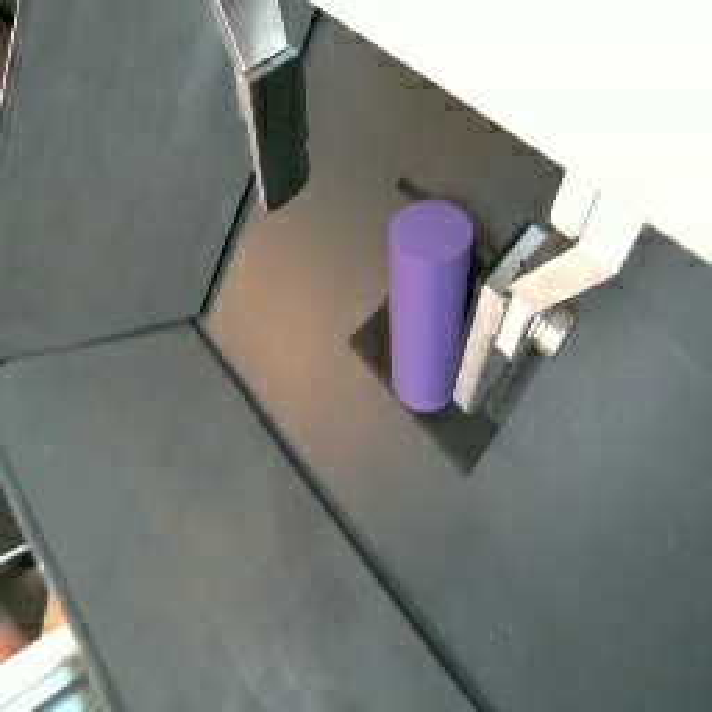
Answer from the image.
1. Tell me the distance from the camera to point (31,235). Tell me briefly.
Point (31,235) sits 16.5 inches from the camera.
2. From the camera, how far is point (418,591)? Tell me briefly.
The camera depth at point (418,591) is 14.6 inches.
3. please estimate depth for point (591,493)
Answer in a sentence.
The distance between the camera and point (591,493) comes out to 12.0 inches.
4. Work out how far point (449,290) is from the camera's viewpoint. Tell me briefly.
The distance from the camera to point (449,290) is 10.1 inches.
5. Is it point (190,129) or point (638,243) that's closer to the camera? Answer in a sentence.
Looking at point (190,129) and point (638,243), what sits nearer the lens is point (638,243).
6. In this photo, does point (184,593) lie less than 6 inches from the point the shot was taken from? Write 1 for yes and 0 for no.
0
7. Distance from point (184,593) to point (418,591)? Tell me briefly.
Point (418,591) and point (184,593) sit about 8.0 inches from each other.
